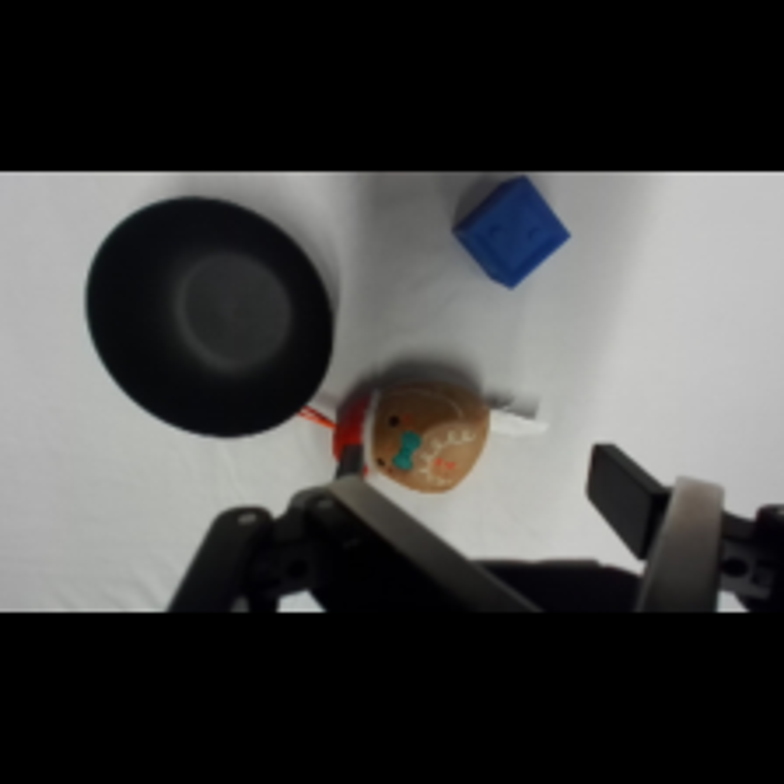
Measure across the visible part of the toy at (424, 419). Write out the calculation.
True size ≈ 8.5 cm
Edges: (398, 479), (441, 384)
Size in pixels = √((441 − 398)² + (479 − 384)²) = 104 px
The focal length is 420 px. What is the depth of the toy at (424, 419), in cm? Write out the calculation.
Distance from the camera = focal length × true size ÷ size in pixels = 420 × 8.5 ÷ 104 = 34.3 cm
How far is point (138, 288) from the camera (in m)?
0.328
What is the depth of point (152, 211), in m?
0.276
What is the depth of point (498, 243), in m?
0.303
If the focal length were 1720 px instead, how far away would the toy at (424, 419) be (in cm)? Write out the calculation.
Distance from the camera = focal length × true size ÷ size in pixels = 1720 × 8.5 ÷ 104 = 140.6 cm
